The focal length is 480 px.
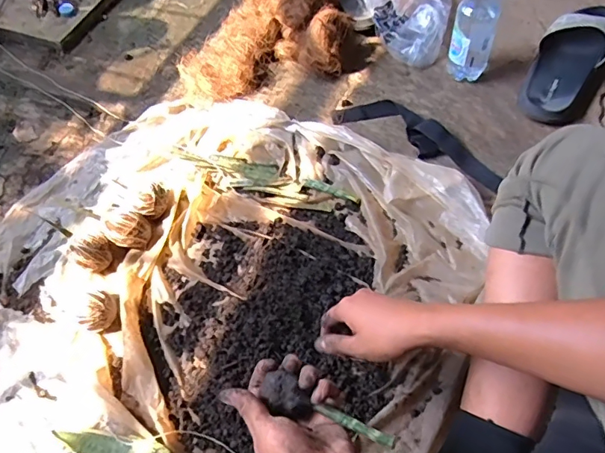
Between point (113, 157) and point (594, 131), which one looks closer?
point (594, 131)

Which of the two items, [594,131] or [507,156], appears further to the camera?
[507,156]

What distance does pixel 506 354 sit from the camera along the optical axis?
1.451ft

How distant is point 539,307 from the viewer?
1.460ft

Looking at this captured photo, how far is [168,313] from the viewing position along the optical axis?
2.291 feet

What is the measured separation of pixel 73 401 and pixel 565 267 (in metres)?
0.634

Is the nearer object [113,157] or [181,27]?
[113,157]

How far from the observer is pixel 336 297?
67.8 centimetres

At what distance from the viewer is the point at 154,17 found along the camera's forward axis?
1092mm

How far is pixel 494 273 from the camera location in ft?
1.844

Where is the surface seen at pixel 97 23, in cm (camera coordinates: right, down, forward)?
(-46.3, -45.8, 108.9)

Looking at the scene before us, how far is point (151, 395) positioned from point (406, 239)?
41.8cm

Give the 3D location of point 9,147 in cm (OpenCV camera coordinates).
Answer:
(-56.5, -15.2, 92.1)

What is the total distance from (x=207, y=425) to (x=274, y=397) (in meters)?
0.221

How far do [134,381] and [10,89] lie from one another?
72.0cm

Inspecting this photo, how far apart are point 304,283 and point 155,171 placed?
1.121 feet

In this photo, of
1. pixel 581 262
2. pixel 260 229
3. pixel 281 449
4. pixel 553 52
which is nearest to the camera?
pixel 281 449

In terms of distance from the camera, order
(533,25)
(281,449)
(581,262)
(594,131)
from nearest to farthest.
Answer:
(281,449) < (581,262) < (594,131) < (533,25)

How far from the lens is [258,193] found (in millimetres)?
785

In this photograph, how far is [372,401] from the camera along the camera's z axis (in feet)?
1.993

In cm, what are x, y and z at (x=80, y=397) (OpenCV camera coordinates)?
(-30.6, 23.6, 65.5)

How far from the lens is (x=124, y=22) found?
42.69 inches

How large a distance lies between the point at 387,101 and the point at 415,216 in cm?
23.1
